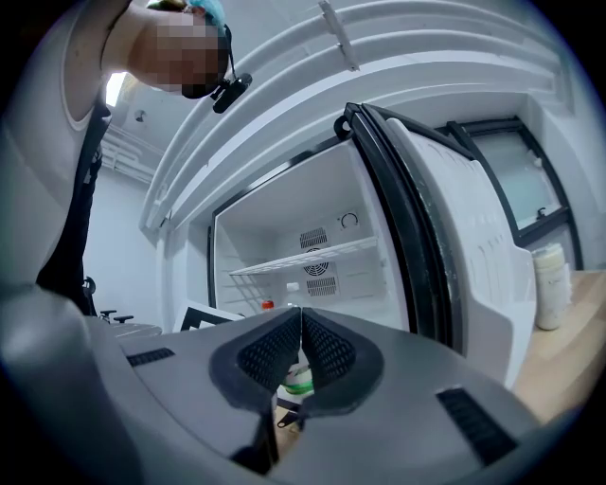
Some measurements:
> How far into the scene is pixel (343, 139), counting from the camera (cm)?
20.3 cm
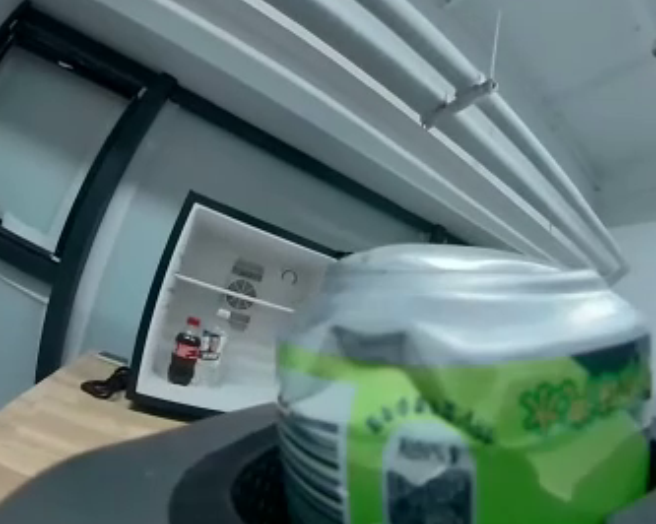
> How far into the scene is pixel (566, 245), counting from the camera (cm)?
183.7 cm
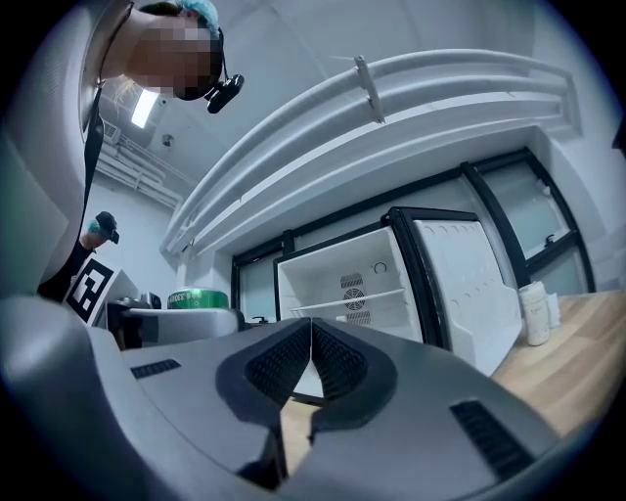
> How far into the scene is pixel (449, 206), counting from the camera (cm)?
83.6 cm
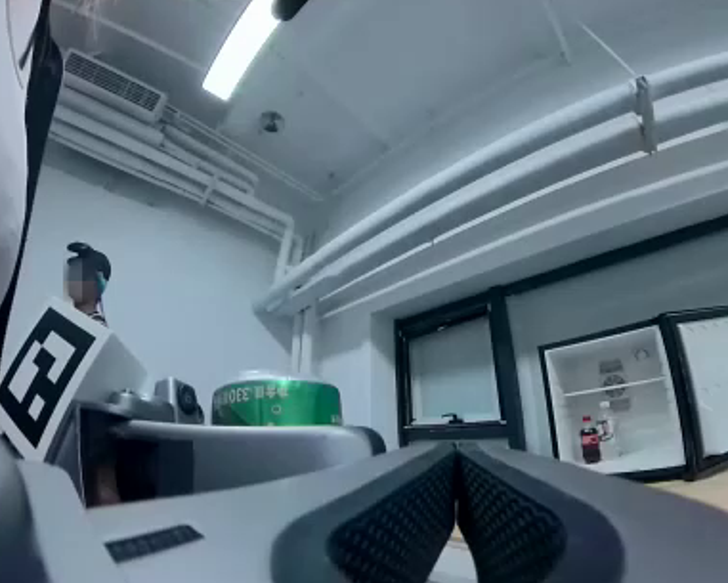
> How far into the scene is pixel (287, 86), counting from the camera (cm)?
214.6 cm
